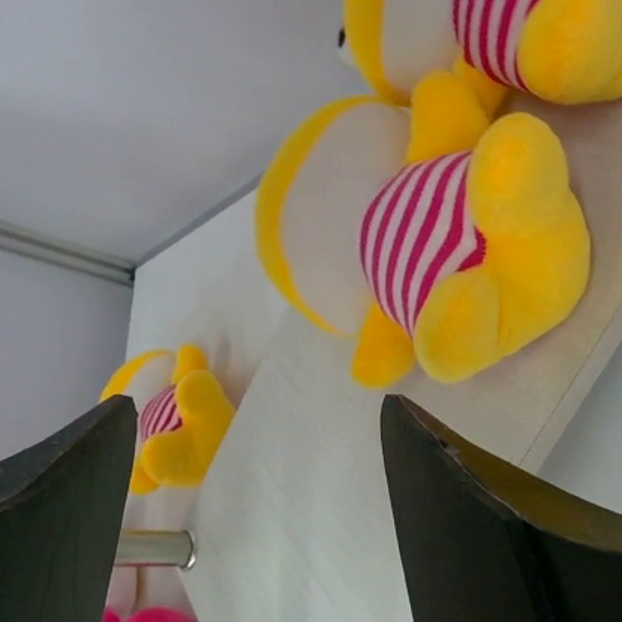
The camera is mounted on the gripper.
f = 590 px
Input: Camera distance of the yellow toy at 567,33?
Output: 20.5 centimeters
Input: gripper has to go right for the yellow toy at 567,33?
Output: yep
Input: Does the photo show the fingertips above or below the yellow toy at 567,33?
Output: below
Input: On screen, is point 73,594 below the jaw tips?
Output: yep
